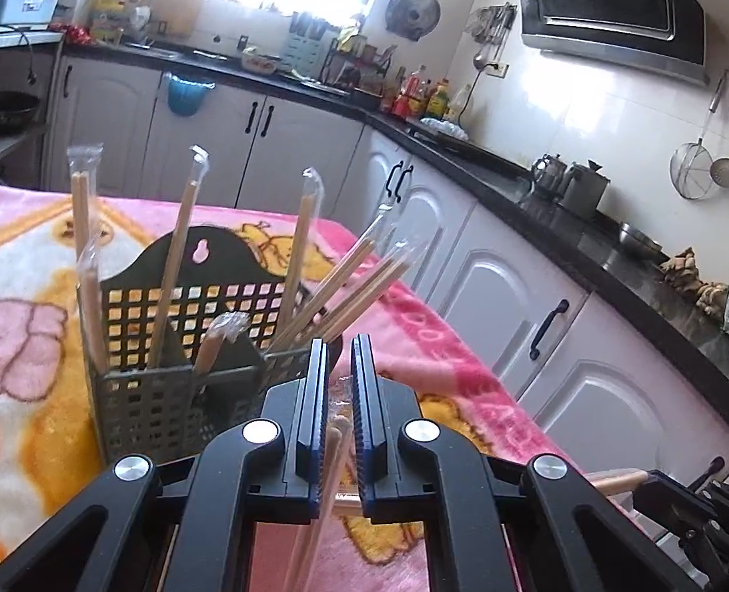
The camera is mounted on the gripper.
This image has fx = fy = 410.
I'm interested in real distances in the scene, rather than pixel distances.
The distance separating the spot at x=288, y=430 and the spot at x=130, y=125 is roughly 158.1 cm.
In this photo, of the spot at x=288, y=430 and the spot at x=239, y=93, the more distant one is the spot at x=239, y=93.
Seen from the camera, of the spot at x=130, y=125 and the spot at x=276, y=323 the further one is the spot at x=130, y=125.
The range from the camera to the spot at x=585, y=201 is 110.2 cm.
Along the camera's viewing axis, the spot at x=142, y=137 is 129.0 cm out.
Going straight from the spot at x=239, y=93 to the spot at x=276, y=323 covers 129.3 cm.
